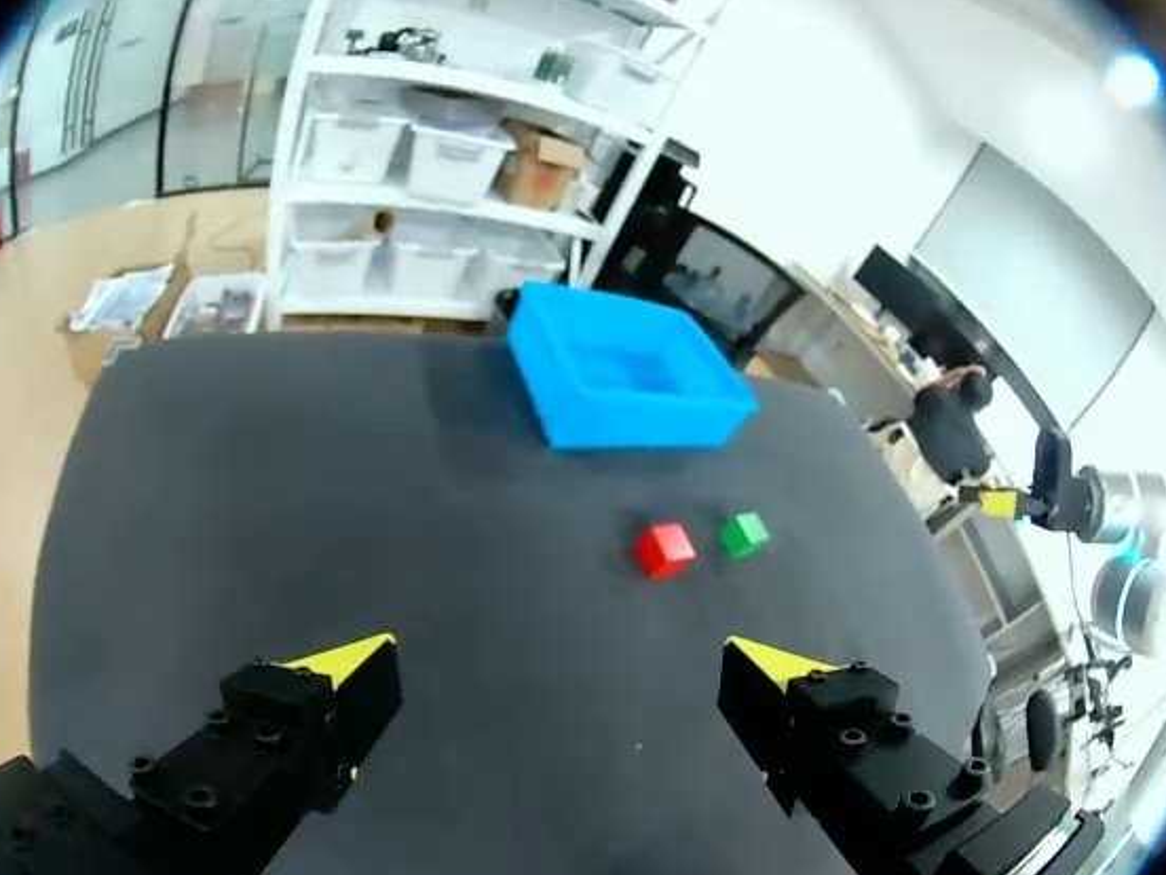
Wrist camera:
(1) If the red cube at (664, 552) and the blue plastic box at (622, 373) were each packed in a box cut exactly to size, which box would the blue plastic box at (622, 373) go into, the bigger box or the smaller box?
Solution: The bigger box.
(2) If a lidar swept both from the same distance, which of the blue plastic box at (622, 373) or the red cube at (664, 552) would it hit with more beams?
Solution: The blue plastic box.
